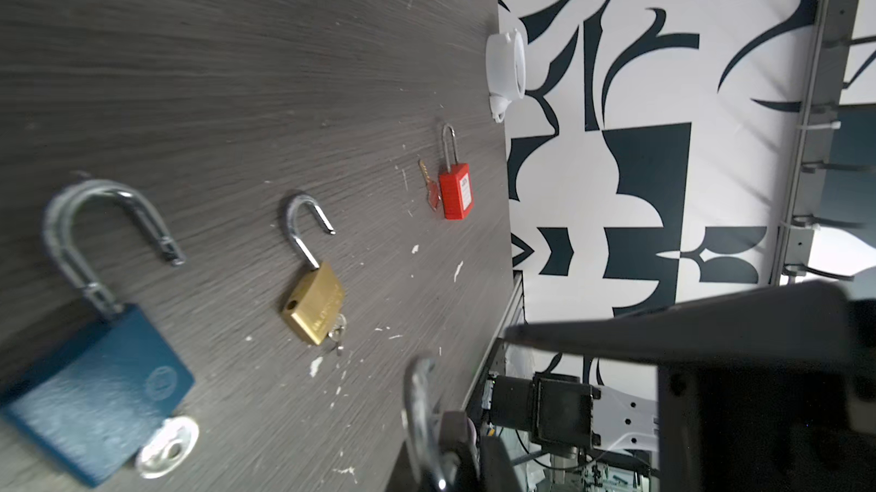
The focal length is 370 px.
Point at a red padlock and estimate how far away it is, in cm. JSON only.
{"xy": [456, 189], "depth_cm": 36.4}
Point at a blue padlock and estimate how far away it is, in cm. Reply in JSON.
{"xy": [95, 398], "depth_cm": 10.4}
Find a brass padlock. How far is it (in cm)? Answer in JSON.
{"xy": [310, 309], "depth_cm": 19.0}
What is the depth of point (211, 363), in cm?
15.1
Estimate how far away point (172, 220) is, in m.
0.136
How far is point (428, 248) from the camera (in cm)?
35.0
